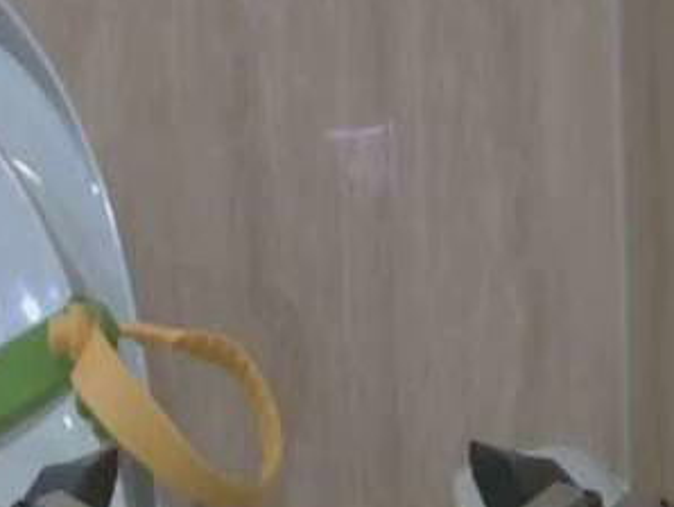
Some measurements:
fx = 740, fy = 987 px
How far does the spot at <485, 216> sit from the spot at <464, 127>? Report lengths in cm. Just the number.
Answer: 5
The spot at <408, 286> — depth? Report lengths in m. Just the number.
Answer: 0.56
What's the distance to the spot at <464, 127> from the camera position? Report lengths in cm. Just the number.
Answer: 56
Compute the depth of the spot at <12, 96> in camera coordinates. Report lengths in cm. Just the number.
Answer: 32
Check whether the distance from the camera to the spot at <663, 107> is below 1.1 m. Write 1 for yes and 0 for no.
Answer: 1
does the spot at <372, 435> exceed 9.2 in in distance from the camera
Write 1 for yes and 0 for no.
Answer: 1
